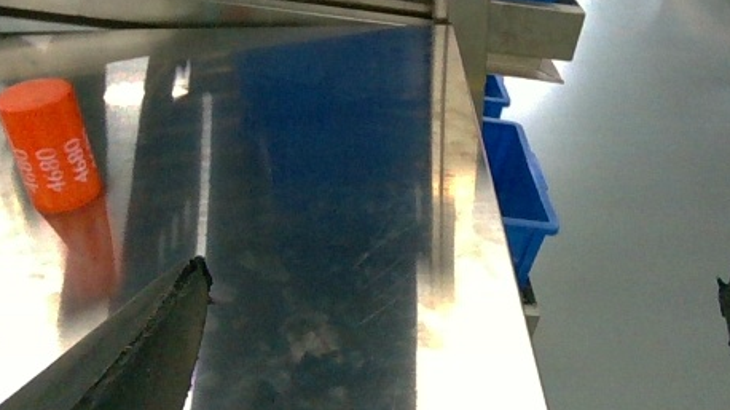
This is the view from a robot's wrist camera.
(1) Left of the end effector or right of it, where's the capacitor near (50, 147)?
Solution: left
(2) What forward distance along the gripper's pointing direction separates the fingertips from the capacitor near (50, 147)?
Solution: 0.276 meters
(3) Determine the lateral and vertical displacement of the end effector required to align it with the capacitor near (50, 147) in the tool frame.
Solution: 0.246 meters left; 0.149 meters down
